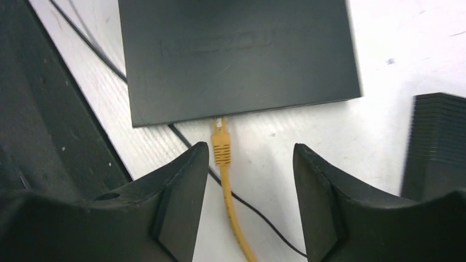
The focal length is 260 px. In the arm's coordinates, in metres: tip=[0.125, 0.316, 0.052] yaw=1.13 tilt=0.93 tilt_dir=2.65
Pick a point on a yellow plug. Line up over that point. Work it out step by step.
Yellow plug: at (220, 140)
Going straight down, the gripper lands at: (246, 143)
Error right in the picture ≈ -0.018 m
Error up in the picture ≈ 0.003 m
Picture right, in the arm's axes = (cos(yaw), sin(yaw)) = (cos(1.13), sin(1.13)) = (0.427, 0.904)
Picture up, in the arm's axes = (-sin(yaw), cos(yaw)) = (-0.904, 0.427)
Move = error right × picture right + error up × picture up = -0.018 × (0.427, 0.904) + 0.003 × (-0.904, 0.427) = (-0.010, -0.015) m
Goal = tip + move = (0.125, 0.316) + (-0.010, -0.015) = (0.115, 0.301) m
Length of the move = √((-0.010)² + (-0.015)²) = 0.018 m
Lined up to begin with (within 0.02 m)? 0.018 < 0.02, so yes
